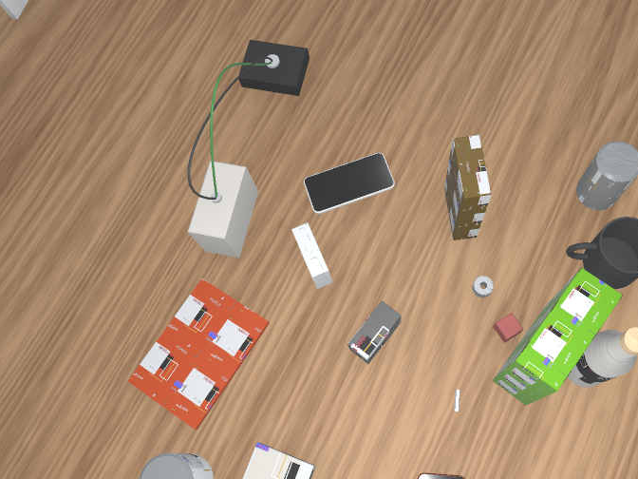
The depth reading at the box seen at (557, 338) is 783 mm.
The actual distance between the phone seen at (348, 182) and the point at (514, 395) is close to 429 mm.
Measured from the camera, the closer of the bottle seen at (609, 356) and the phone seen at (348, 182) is the bottle.
